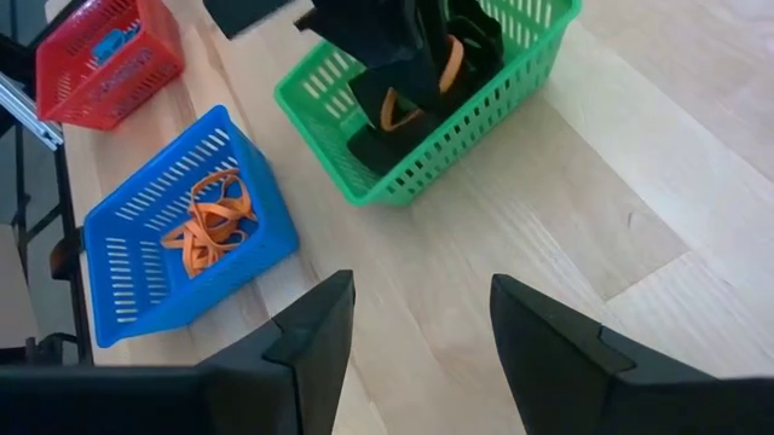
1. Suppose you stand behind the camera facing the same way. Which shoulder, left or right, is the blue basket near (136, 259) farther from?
right
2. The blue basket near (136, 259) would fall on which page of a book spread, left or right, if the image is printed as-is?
left
